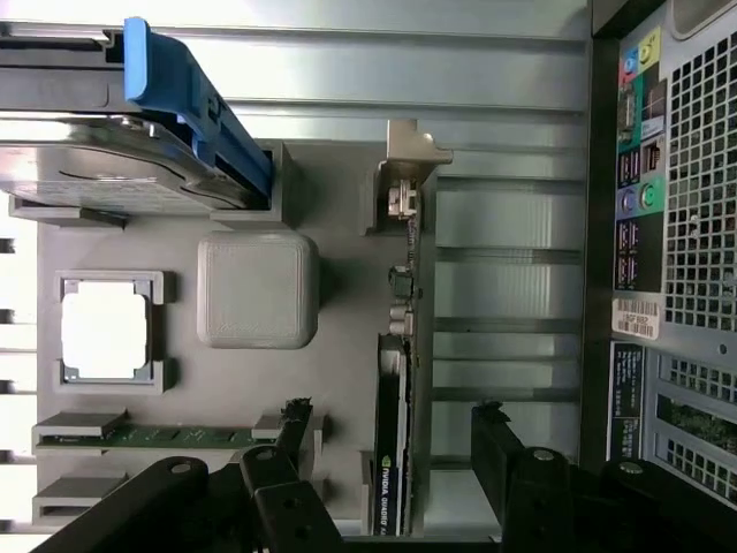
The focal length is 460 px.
**The gpu located at column 394, row 369 from the spot at pixel column 329, row 165, distance? Tell me briefly.**
Estimated: 12.6 centimeters.

**Could you work out the distance between the spot at pixel column 135, row 90 and the spot at pixel column 606, row 433? Tell me briefly.**
It's about 26.2 centimeters.

**Guess how far the gpu located at column 394, row 369 is from the lens. Tell me briefly.**
About 17.7 centimeters from the camera.

**Say the depth of the spot at pixel column 135, row 90. Tell me briefly.**
That's 8.9 centimeters.

**What is the depth value of the spot at pixel column 329, row 165? Tell me briefly.**
Estimated at 25.0 centimeters.

